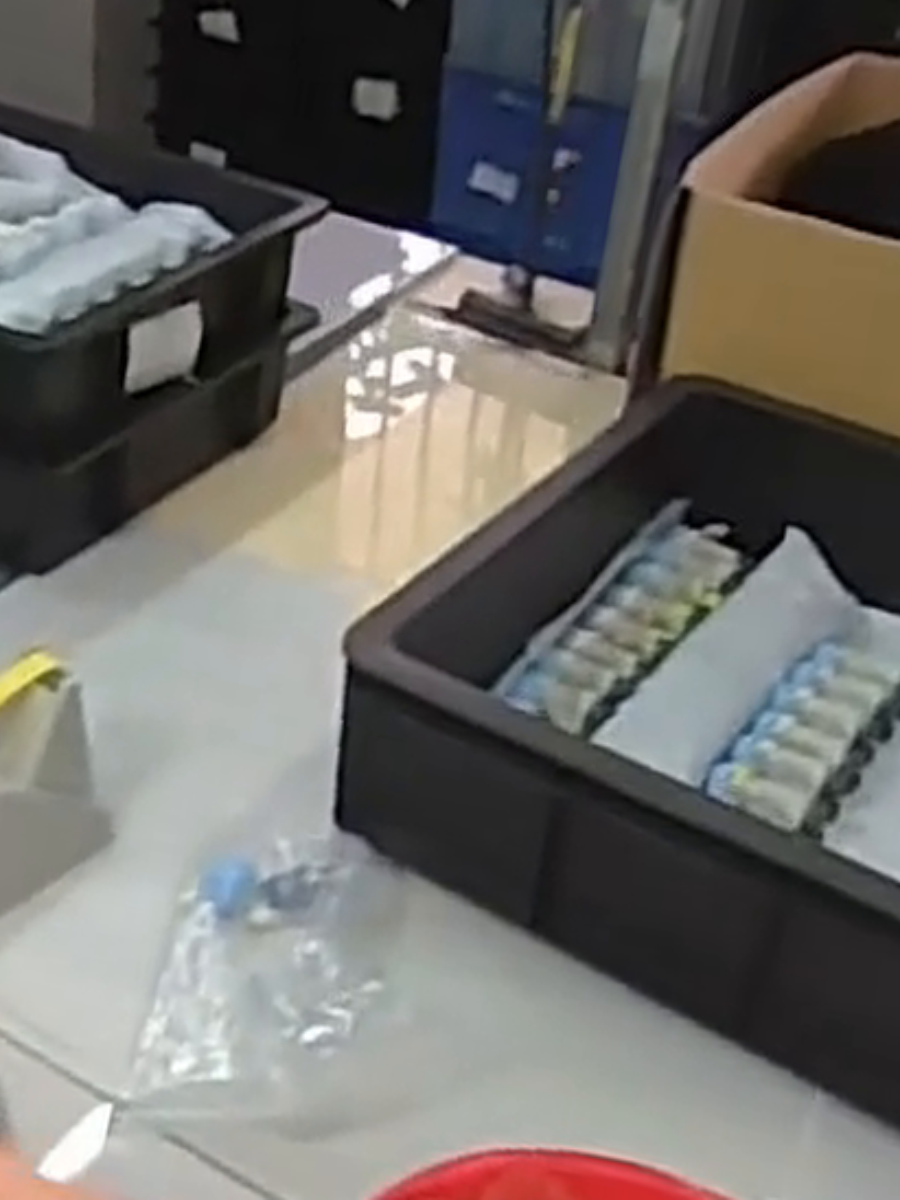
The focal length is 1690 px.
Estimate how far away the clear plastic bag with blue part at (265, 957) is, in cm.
78.9
